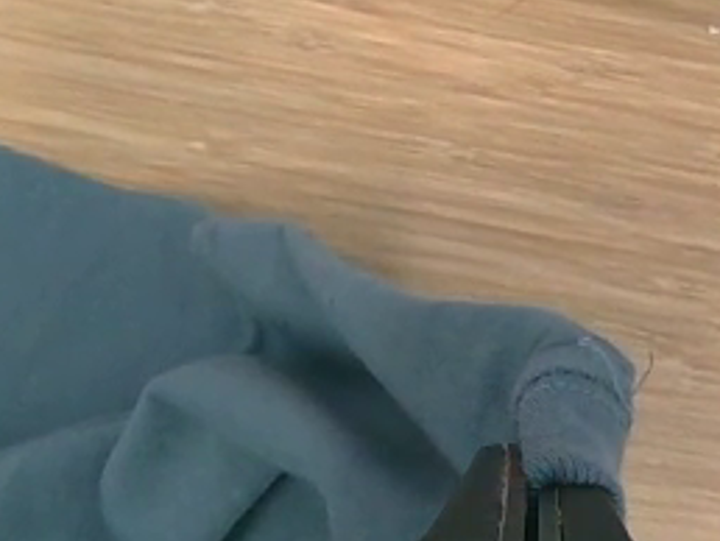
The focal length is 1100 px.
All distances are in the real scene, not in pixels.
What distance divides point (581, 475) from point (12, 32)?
260 mm

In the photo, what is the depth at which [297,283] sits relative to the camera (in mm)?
296

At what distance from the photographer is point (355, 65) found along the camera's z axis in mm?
334

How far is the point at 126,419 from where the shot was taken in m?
0.315

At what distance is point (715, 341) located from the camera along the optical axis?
0.319 metres

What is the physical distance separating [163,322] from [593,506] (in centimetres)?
22.2

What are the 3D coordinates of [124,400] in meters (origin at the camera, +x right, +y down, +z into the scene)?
(-0.065, 0.037, 0.322)

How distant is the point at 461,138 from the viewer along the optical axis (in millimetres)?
330

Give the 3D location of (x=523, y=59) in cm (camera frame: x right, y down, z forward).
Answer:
(5.0, -6.4, 33.4)

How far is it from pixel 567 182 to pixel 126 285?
0.131 metres

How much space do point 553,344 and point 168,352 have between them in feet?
0.602

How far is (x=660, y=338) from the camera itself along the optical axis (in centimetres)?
31.9

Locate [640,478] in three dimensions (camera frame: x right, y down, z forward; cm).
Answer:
(8.2, 6.1, 31.2)

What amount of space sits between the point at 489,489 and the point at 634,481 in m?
0.202

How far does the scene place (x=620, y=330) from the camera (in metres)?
0.320

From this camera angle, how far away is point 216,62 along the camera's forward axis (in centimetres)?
33.5

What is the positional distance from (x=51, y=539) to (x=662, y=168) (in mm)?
204

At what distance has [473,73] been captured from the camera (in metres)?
0.334
